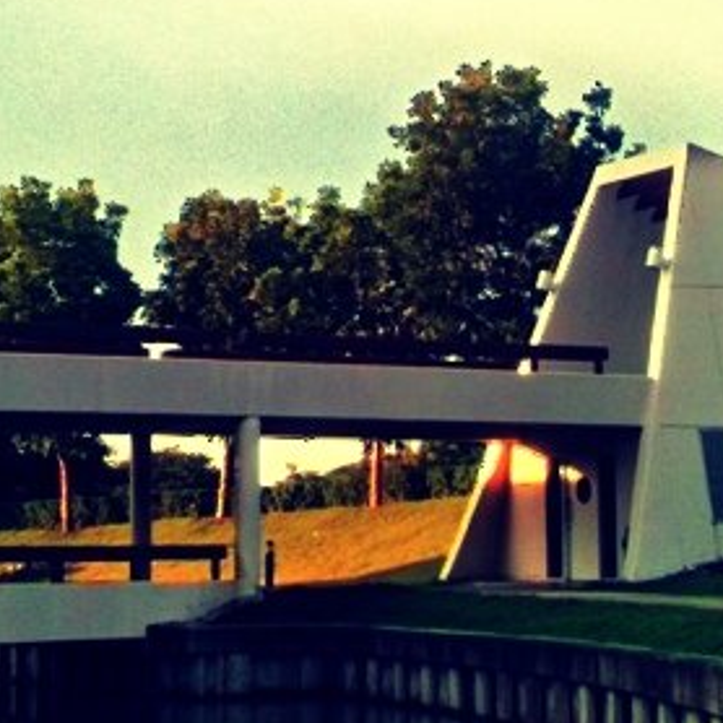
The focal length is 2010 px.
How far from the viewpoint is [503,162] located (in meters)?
56.2

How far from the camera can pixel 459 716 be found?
30714mm

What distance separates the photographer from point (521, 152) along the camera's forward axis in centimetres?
5653

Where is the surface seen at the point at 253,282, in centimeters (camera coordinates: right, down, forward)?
(-305, -225, 5706)

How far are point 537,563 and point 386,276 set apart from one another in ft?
54.9

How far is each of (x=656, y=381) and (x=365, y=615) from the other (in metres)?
7.39

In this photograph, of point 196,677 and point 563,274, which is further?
point 563,274

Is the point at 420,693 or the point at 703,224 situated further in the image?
the point at 703,224

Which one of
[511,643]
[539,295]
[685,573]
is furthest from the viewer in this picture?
[539,295]

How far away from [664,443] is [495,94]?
831 inches

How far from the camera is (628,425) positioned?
38233 millimetres

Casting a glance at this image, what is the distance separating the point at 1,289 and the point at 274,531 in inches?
429

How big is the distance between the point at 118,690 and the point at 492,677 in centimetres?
1075

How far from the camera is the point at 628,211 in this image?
4229cm

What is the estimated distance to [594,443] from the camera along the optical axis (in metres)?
39.5

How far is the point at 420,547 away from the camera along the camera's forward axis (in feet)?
169

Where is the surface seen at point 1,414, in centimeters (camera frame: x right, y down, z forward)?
(-619, 92, 3473)

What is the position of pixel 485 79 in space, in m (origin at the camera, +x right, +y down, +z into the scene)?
(3.52, -8.03, 57.26)

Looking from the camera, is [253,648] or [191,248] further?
[191,248]

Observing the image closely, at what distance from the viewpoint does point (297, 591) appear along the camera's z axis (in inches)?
1479

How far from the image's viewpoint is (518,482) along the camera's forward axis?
4239cm

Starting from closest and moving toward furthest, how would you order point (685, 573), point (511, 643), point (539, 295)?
1. point (511, 643)
2. point (685, 573)
3. point (539, 295)

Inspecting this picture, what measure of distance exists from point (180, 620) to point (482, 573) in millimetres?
9483
